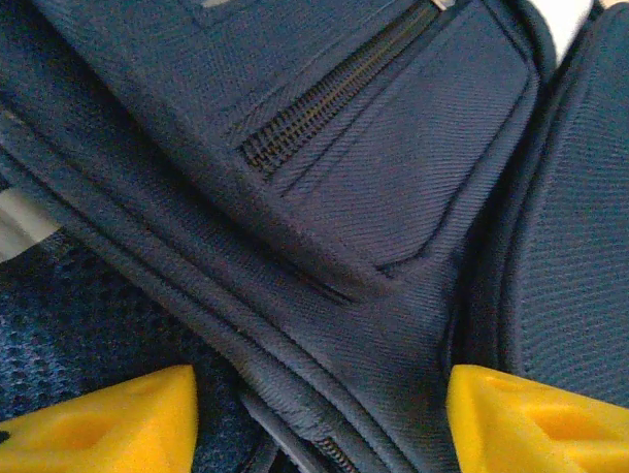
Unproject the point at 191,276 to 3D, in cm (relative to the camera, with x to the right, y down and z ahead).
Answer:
(-2.4, 0.8, 7.8)

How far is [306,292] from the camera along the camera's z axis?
0.288 feet

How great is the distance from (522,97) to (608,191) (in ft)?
0.141

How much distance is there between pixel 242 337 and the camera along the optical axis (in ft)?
0.273

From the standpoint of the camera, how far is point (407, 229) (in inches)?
3.91

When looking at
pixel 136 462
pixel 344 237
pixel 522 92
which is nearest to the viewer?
pixel 136 462

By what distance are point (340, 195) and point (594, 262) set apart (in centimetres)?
8.8

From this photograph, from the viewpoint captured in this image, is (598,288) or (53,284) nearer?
(53,284)

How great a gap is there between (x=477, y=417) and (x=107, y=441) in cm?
6.5

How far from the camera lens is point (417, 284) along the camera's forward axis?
0.333 feet

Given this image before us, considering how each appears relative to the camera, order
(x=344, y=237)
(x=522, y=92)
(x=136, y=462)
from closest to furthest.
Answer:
(x=136, y=462), (x=344, y=237), (x=522, y=92)

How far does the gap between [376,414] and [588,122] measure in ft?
0.393

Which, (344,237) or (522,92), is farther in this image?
(522,92)

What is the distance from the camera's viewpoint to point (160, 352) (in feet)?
0.291

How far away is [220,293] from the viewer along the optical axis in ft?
0.263

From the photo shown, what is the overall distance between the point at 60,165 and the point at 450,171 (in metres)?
0.091

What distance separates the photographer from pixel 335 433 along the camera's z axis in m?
0.091

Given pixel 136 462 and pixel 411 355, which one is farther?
pixel 411 355

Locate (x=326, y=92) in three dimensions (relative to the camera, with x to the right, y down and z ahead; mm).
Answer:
(3, -34, 97)

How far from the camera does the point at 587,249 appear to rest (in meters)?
0.122

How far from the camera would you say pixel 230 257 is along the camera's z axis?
8.1 centimetres

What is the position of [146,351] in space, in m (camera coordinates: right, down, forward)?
(-0.036, 0.025, 0.088)

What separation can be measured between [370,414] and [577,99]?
4.86 inches
